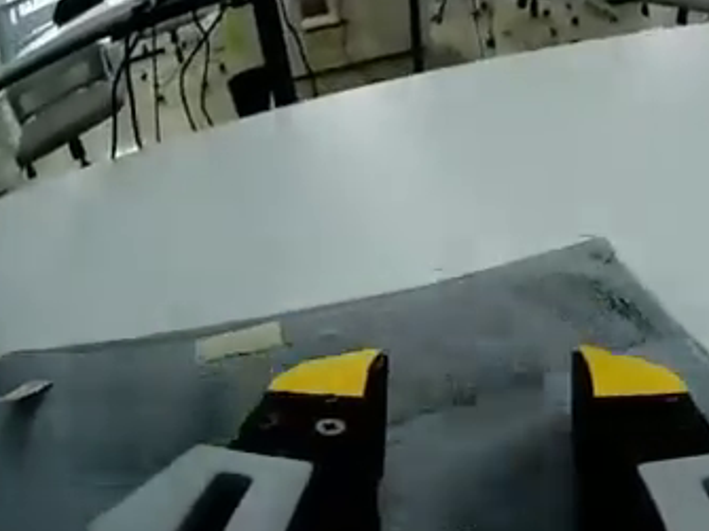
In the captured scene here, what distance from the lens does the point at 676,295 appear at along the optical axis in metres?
0.157

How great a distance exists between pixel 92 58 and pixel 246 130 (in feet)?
5.378

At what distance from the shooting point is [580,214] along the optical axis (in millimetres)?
207

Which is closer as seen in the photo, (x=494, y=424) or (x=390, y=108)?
(x=494, y=424)

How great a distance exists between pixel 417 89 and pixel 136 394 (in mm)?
310

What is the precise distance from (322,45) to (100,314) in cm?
319.7

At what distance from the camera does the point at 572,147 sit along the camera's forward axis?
0.251 metres

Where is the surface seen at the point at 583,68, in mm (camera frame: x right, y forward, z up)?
(203, 338, 174)

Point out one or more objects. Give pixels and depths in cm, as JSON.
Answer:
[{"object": "small pale tag", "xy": [238, 341], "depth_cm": 19.6}]

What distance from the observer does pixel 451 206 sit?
0.768ft

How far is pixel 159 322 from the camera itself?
0.698 ft

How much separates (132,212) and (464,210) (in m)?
0.228

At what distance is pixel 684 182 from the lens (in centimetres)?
20.3

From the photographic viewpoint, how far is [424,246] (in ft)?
0.709

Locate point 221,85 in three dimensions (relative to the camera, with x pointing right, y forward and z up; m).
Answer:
(-0.937, 2.748, 1.123)

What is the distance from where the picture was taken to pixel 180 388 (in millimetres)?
182

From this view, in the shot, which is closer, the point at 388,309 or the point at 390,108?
the point at 388,309
